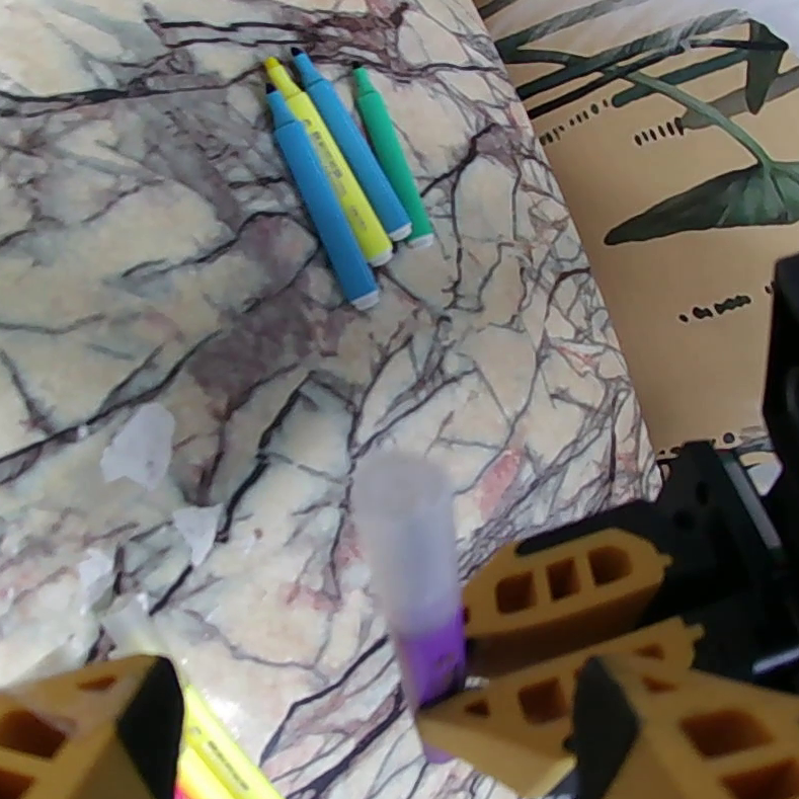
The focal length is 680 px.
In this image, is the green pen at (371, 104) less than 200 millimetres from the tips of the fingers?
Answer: no
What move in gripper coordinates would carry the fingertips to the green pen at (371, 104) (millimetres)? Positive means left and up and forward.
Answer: (-14, 41, 344)
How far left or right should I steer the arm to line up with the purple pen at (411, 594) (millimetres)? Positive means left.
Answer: -11
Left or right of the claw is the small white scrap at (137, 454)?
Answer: left
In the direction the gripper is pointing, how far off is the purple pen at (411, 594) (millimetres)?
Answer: 16
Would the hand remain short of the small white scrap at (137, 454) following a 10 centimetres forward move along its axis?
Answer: yes
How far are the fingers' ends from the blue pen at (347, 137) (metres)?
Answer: 0.302
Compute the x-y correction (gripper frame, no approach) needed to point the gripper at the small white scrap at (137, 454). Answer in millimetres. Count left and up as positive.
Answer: (74, -50)
